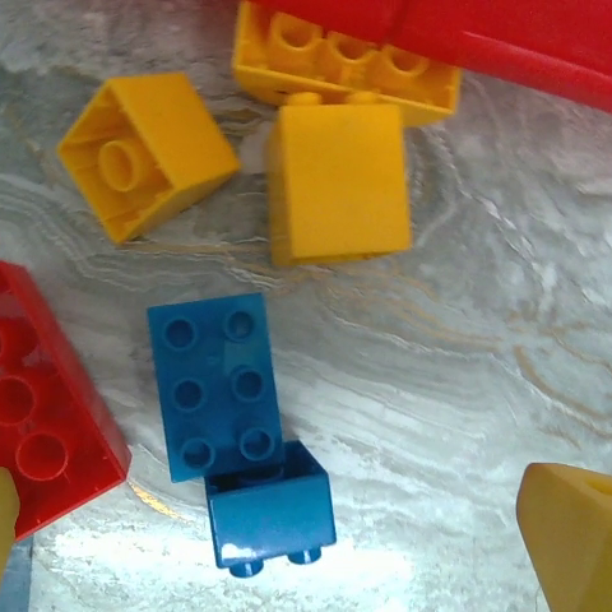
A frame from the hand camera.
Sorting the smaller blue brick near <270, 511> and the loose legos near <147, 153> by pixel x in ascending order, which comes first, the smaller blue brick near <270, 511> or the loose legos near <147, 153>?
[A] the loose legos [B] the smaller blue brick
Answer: [A] the loose legos
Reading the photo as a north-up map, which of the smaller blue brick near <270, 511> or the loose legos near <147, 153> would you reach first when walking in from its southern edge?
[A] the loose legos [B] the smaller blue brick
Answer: [B] the smaller blue brick
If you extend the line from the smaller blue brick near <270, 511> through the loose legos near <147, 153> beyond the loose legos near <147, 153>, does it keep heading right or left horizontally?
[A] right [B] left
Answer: [B] left
